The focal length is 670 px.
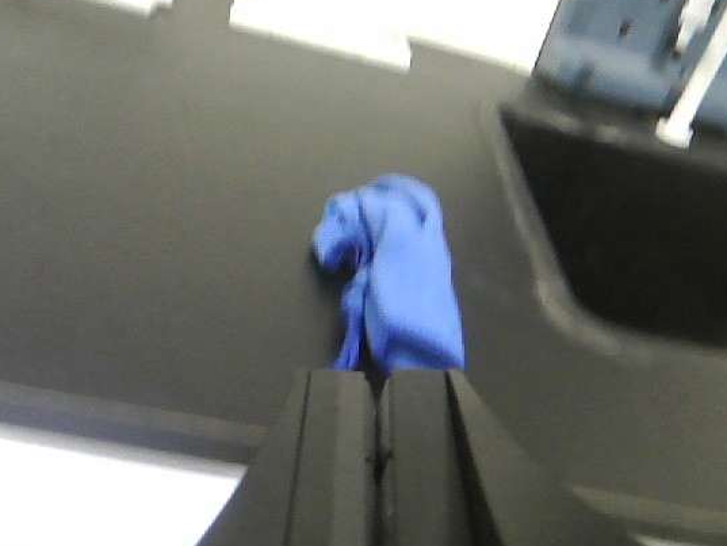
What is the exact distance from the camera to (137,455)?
0.307 metres

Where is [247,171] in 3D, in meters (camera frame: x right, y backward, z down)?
(-0.087, -0.501, -0.076)

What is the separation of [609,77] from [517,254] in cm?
46.7

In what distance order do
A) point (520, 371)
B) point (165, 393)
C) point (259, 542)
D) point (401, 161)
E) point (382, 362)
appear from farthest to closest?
point (401, 161) > point (520, 371) > point (382, 362) > point (165, 393) > point (259, 542)

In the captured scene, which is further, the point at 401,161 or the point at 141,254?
the point at 401,161

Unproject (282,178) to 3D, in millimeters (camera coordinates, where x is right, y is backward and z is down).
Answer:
(-62, -507, -72)

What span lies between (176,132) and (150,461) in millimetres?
295

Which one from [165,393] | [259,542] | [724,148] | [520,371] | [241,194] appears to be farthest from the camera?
[724,148]

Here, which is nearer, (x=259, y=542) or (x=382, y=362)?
(x=259, y=542)

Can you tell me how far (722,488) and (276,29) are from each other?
652 mm

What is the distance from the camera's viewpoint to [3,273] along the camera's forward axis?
1.154ft

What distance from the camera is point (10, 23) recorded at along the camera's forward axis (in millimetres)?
615

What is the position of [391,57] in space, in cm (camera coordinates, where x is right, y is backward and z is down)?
(3.4, -80.3, -26.2)

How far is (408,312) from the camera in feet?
1.129

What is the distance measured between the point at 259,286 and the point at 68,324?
104 millimetres

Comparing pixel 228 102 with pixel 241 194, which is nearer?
pixel 241 194

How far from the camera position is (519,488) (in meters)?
0.083

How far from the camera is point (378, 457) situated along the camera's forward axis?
3.82 inches

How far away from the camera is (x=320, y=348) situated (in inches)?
14.32

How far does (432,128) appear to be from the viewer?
66.9cm

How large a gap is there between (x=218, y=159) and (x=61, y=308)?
19.9 cm

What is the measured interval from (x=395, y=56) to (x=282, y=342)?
1.783 feet

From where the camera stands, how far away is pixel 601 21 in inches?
34.85
